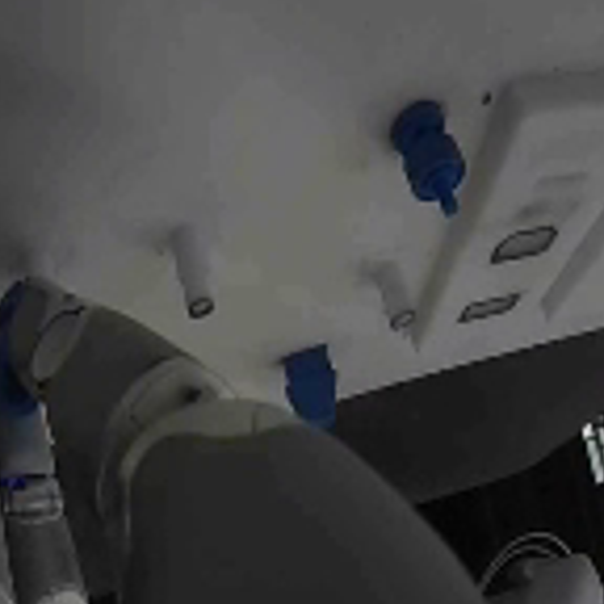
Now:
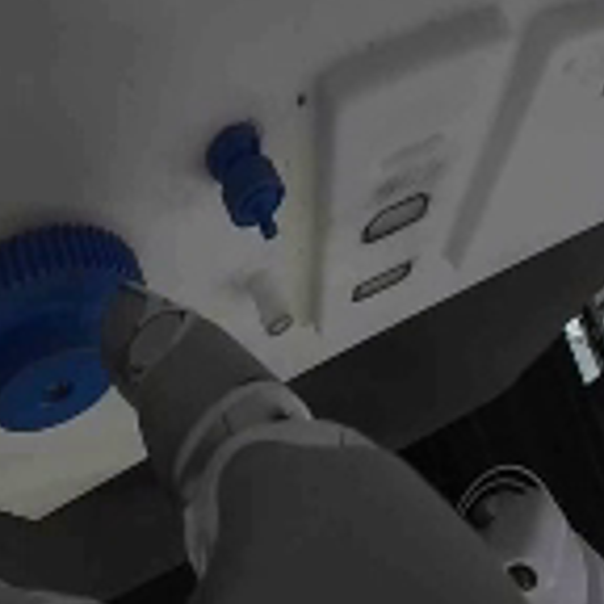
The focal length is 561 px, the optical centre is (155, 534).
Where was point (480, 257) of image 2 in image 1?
[569, 313]
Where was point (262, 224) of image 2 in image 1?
[442, 200]
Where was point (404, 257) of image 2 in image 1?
[514, 289]
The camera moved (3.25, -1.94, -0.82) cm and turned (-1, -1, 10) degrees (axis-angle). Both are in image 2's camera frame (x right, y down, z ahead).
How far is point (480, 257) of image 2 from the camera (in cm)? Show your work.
Match in image 1: (569, 313)
Lens distortion: too large to triangulate
Depth ~ 21.6 cm
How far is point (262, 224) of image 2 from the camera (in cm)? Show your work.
Match in image 1: (442, 200)
Lens distortion: too large to triangulate
Depth ~ 11.7 cm
